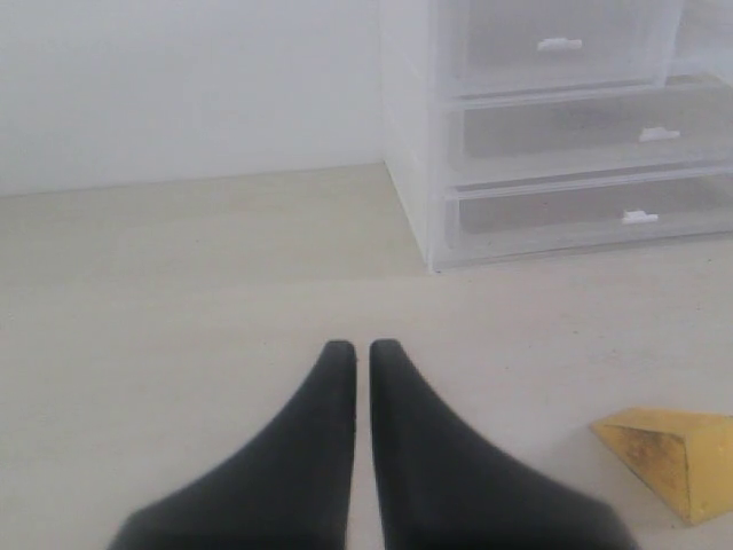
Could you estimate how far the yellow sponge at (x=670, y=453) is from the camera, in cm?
The depth is 28.6 centimetres.
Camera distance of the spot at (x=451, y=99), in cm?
Its depth is about 42.2 centimetres.
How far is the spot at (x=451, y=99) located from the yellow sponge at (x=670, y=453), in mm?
Best guess: 269 millimetres.
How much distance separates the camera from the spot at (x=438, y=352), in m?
Looks like 0.402 metres.
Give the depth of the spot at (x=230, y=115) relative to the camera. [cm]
Its depth is about 64.1 centimetres.
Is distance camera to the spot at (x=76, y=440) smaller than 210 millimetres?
no
